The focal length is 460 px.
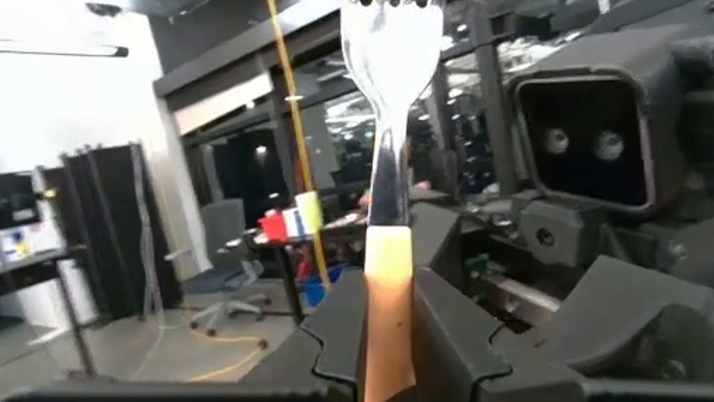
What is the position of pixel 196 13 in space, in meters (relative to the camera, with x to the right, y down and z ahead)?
(-1.460, -1.706, 4.136)

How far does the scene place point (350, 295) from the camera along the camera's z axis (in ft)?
0.287

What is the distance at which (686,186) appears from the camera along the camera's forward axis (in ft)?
0.509

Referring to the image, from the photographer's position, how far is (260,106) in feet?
13.435

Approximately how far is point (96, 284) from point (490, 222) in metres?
4.548

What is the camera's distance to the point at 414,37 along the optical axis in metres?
0.111

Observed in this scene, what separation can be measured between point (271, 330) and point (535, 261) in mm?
3178

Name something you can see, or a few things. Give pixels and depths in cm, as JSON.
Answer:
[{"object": "fork", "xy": [391, 41], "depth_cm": 11.2}]

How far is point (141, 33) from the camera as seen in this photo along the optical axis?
443.6cm

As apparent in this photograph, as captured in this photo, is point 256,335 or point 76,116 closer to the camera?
point 256,335

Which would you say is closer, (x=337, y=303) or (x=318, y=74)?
(x=337, y=303)

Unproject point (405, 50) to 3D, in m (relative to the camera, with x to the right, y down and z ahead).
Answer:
(0.012, -0.036, 0.111)

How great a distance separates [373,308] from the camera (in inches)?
3.21

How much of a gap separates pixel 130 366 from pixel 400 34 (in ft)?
11.624

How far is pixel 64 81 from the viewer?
403.5cm

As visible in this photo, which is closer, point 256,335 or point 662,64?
point 662,64

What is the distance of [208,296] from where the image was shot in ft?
13.405

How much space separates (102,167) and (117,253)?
0.772 metres
